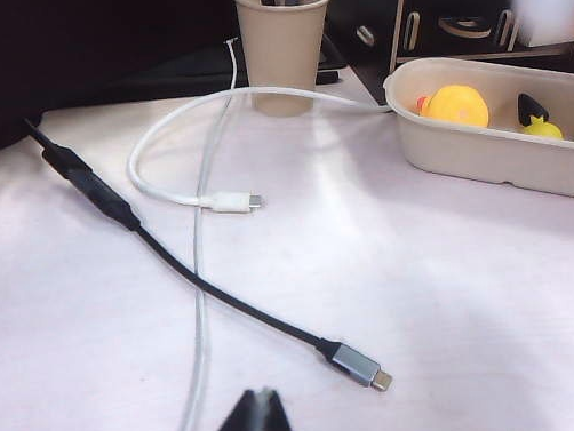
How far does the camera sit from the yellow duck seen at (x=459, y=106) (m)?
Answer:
Approx. 0.368 m
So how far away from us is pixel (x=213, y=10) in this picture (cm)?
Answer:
Approx. 40.2 cm
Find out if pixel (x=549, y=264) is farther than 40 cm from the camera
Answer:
No
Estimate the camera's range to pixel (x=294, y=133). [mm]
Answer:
Approx. 413 mm
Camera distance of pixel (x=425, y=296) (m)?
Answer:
Approx. 0.277 m
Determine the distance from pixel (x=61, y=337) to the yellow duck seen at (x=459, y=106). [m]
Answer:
Approx. 0.291 m
